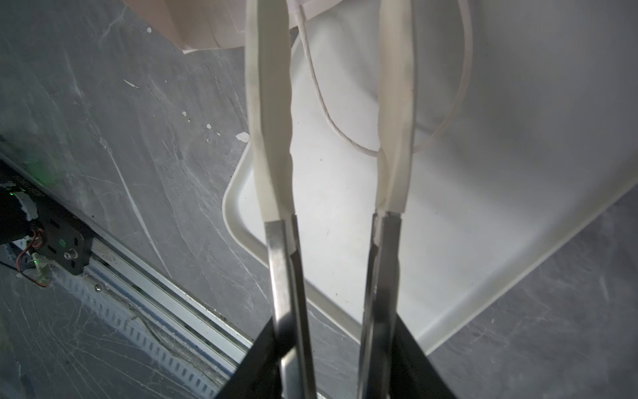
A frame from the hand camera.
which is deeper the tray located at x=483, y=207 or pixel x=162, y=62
I'd go with pixel x=162, y=62.

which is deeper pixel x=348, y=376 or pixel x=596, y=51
I'd go with pixel x=348, y=376.

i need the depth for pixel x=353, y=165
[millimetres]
Around 178 mm.

